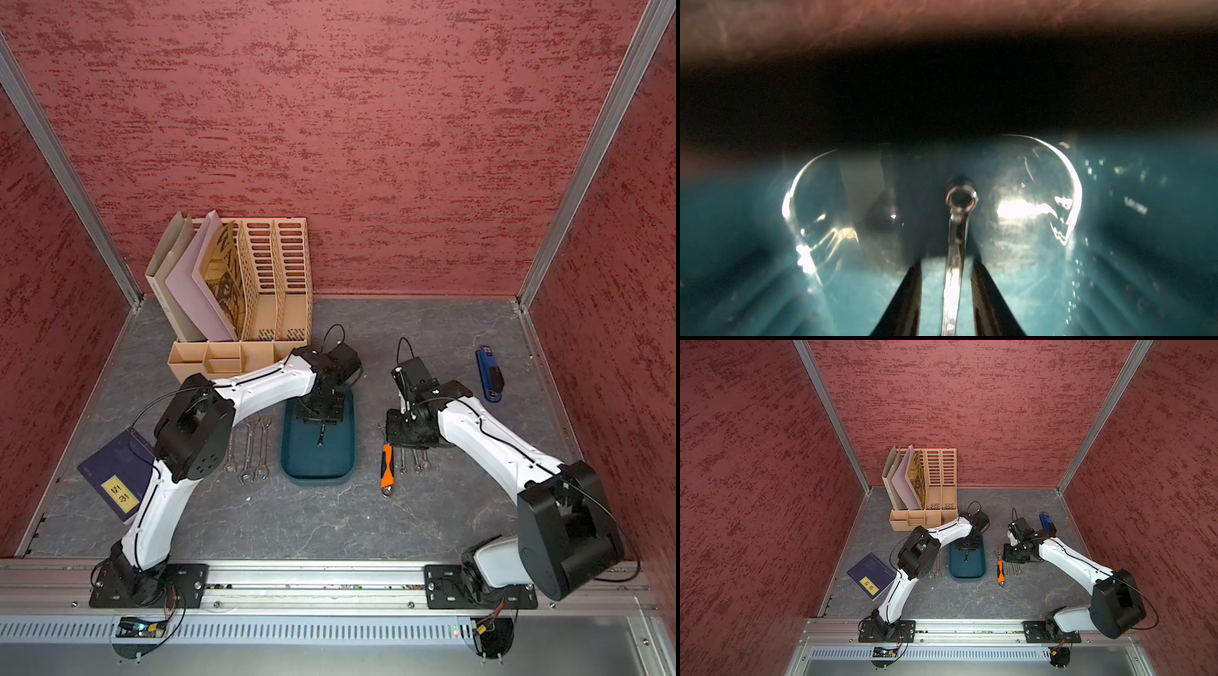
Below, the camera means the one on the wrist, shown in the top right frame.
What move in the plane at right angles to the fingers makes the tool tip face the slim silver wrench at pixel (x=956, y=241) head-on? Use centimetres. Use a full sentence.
To center the slim silver wrench at pixel (x=956, y=241) on the tool axis, the gripper moves 0.4 centimeters to the right and 1.9 centimeters up.
